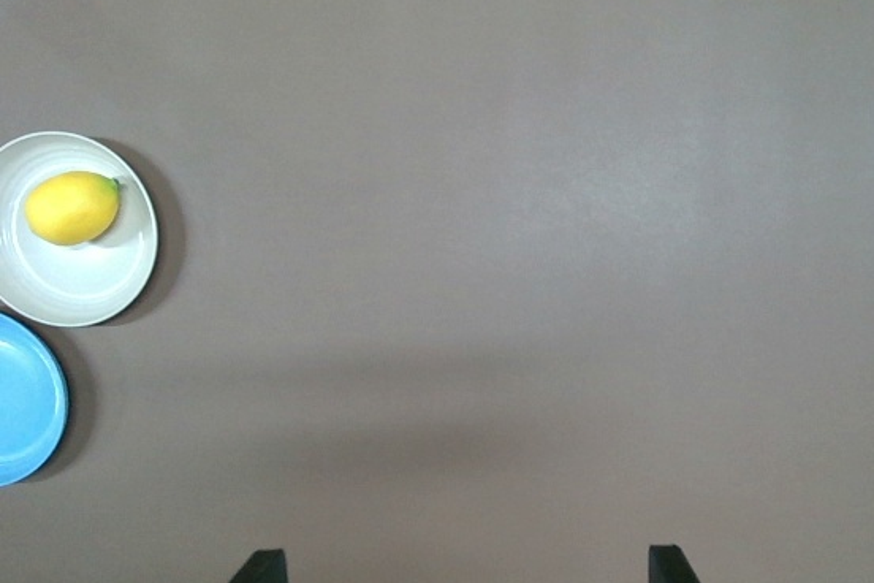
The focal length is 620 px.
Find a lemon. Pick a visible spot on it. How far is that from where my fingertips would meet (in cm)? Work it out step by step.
Where the fingertips would meet: pixel (470, 555), depth ≈ 16.4 cm
Lemon: pixel (75, 203), depth ≈ 58.3 cm
Ahead = object depth − fingertip depth = 58.3 − 16.4 = 41.9 cm
Right of the fingertips ≈ -40.8 cm
Down from the fingertips ≈ -18.3 cm
Straight-line distance = √(ahead² + right² + down²) = √(41.9² + (-40.8)² + (-18.3)²) = 61.3 cm
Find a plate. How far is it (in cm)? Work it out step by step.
Pixel: (75, 285)
Edges: (79, 135), (79, 325)
Span in pixels = 325 − 135 = 190 px
Actual span ≈ 19.7 cm
Depth = focal length × actual span ÷ span in pixels = 620 × 19.7 ÷ 190 = 64.3 cm
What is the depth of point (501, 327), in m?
0.64
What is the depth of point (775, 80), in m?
0.60
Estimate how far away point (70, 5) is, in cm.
61.8
